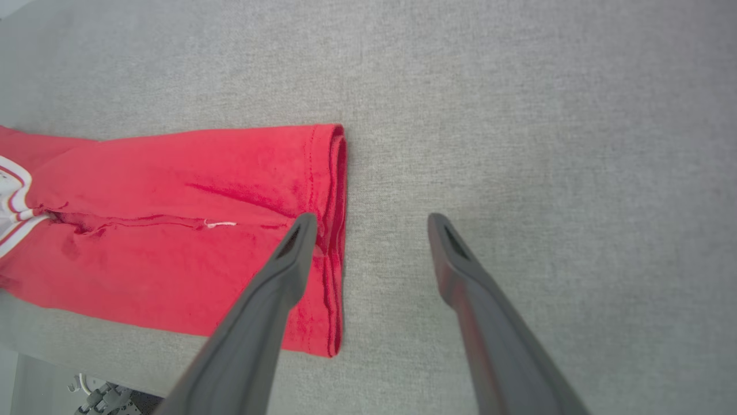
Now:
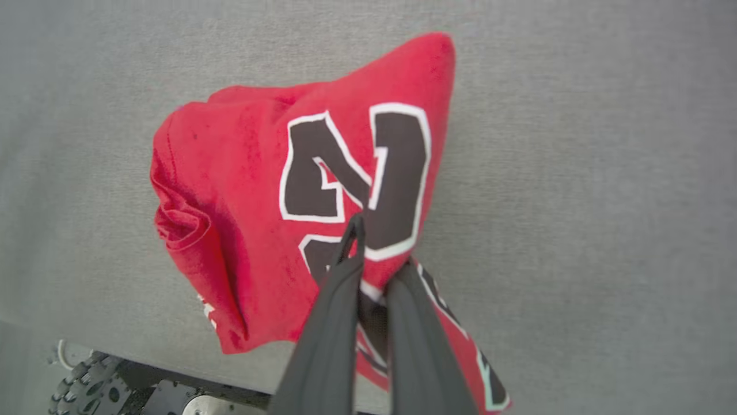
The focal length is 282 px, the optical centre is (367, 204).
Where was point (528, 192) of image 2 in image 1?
[532, 189]
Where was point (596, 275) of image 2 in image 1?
[619, 278]
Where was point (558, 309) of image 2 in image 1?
[577, 320]
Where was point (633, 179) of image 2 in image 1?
[652, 166]
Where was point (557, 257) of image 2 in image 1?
[571, 260]
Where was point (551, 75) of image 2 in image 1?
[547, 59]
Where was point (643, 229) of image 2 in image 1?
[669, 222]
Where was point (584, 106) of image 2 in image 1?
[587, 89]
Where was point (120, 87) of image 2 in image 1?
[110, 114]
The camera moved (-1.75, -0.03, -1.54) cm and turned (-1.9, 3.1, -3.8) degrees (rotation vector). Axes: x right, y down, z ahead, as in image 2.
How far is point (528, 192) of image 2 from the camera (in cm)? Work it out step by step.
Same point in image 1: (532, 189)
Lens distortion: small
Without the rotation = (532, 189) rotated by (1.9, -3.1, 3.8) degrees = (513, 190)
Disparity in x = 513 − 528 = -15 px
Pixels from centre = 513 − 367 = 146 px
Depth = (focal length × move right − pixels from centre × move ahead) / disparity = (282 × (-1.75) − 146 × (-1.54)) / (-15) = (-493.5 − (-224.84)) / (-15) = -268.66 / (-15) = 17.9 cm
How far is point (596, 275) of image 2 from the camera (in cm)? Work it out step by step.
Same point in image 1: (619, 278)
Lens distortion: too large to triangulate
Estimated depth ≈ 17.4 cm
